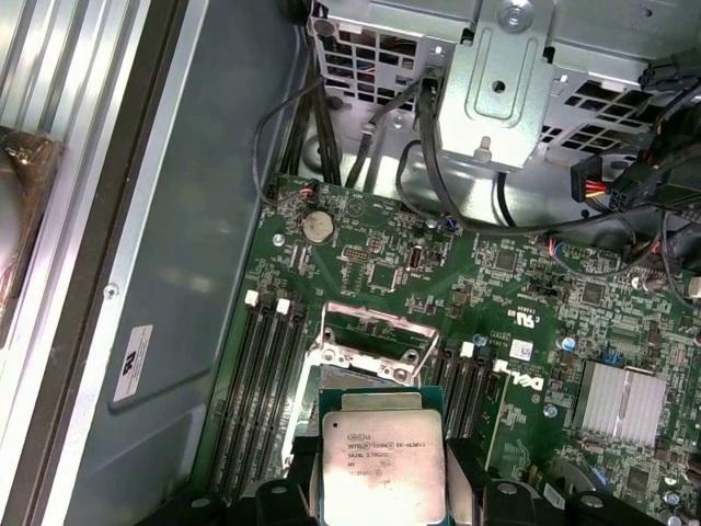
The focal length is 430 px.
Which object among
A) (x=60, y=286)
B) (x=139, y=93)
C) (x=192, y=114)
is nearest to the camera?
(x=139, y=93)

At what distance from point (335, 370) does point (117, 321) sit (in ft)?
0.53

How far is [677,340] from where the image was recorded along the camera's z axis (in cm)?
27.0

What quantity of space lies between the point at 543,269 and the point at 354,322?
12.7 cm

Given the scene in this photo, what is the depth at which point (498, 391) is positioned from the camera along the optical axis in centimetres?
24.9

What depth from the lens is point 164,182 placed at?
6.41 inches

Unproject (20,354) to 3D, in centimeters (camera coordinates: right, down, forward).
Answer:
(-24.1, 6.2, 31.3)

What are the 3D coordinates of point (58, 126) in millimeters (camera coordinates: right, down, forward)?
(-221, -108, 325)

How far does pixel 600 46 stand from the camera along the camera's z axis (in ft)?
0.67

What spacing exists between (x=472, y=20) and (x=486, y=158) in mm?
68

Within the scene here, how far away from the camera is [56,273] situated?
1.039 ft

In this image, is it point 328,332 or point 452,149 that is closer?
point 452,149

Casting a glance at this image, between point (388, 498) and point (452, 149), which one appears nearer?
point (388, 498)

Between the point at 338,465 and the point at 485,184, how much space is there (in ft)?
0.71

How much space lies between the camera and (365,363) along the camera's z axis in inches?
10.70

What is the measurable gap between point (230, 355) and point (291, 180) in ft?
0.40

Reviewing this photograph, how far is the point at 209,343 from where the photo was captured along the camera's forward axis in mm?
259

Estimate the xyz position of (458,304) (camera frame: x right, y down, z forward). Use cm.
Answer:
(6.9, 2.3, 27.8)

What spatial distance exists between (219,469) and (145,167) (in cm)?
21.4

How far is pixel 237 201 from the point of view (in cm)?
24.6

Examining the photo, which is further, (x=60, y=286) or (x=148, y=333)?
(x=60, y=286)

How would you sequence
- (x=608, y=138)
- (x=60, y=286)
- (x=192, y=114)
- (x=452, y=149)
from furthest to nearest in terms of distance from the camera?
1. (x=60, y=286)
2. (x=608, y=138)
3. (x=452, y=149)
4. (x=192, y=114)

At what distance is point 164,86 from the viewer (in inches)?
5.53
